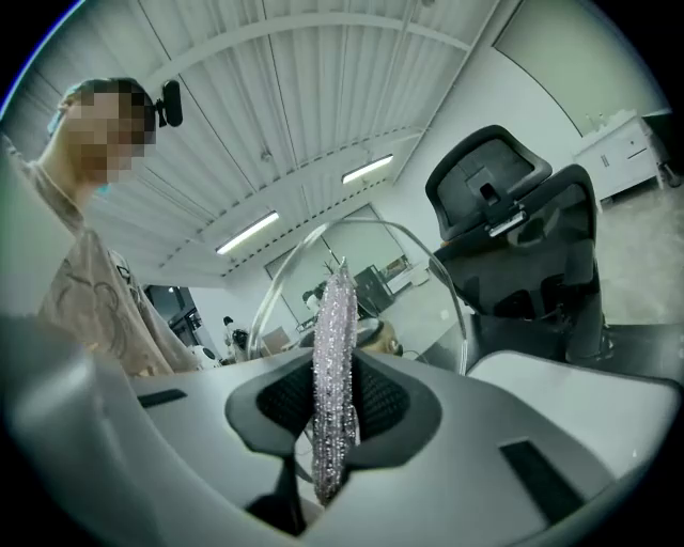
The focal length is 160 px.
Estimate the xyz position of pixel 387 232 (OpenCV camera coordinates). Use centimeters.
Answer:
(132.2, -104.8, 438.2)

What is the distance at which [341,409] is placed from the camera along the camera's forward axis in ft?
0.242

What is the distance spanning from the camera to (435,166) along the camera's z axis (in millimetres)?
2891

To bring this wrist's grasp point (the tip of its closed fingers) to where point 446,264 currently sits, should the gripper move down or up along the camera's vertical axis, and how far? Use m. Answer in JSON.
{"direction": "up", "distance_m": 0.068}

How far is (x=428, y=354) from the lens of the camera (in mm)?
410

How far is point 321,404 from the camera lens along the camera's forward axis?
0.075 m

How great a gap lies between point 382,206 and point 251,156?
354.8cm

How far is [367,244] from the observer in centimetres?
431.0

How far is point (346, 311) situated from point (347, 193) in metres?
4.401

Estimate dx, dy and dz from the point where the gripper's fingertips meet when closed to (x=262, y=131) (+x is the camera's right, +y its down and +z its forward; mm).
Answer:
(-841, -1550, 1227)

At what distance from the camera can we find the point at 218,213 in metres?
1.988

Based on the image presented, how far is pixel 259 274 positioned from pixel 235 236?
1.921 metres

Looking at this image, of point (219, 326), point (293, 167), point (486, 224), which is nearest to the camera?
point (486, 224)

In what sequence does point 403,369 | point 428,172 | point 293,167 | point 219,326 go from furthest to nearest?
point 219,326, point 428,172, point 293,167, point 403,369

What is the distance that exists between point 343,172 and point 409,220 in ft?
7.671

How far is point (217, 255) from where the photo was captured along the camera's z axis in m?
2.867

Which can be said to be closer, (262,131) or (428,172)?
(262,131)

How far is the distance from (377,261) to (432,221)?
1.855 metres

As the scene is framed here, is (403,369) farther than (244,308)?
No

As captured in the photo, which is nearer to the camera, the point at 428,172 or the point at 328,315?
the point at 328,315

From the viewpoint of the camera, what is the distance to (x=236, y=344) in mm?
2852

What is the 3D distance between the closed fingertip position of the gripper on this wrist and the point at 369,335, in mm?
86

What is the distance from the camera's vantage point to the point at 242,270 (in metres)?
3.920

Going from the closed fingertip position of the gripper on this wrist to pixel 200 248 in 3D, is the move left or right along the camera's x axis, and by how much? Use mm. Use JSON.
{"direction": "left", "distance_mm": 2311}

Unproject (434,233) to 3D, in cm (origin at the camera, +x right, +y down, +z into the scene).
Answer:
(260.4, -100.1, 405.1)

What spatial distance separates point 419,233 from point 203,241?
4.877m

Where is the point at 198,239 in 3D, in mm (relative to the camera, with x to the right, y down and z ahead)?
(-2180, -456, 1984)
